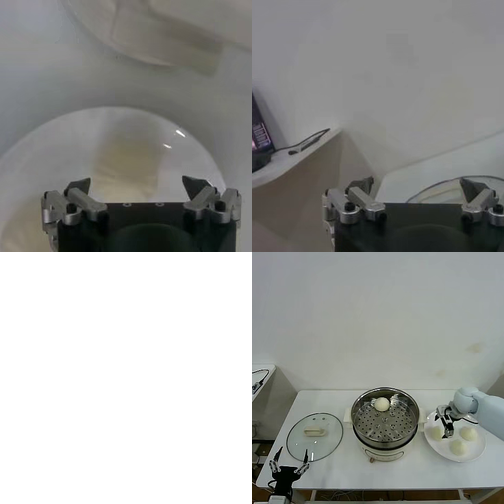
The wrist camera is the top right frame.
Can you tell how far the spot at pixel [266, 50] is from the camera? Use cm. roughly 77.7 cm
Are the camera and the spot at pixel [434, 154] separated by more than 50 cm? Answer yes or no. yes
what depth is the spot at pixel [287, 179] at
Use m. roughly 0.874 m
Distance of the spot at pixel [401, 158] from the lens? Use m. roughly 0.748 m
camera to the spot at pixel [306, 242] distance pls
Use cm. roughly 92.2 cm
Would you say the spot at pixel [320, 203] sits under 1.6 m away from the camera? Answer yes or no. yes
